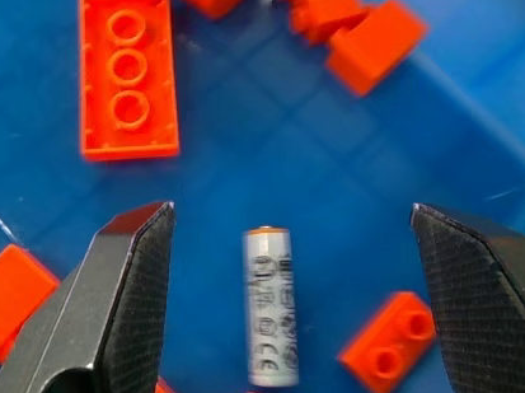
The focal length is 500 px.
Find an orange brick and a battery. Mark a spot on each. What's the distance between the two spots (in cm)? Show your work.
Orange brick: pixel (398, 335), depth ≈ 15.2 cm
Battery: pixel (268, 261), depth ≈ 15.5 cm
Offset across the image ≈ 4.5 cm
Depth offset = 15.5 − 15.2 = 0.3 cm
Straight-line distance = √(offset across the image² + depth offset²) = √(4.5² + 0.3²) = 4.5 cm
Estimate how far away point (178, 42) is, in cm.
18.3
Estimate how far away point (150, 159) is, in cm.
17.2
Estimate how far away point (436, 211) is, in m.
0.094
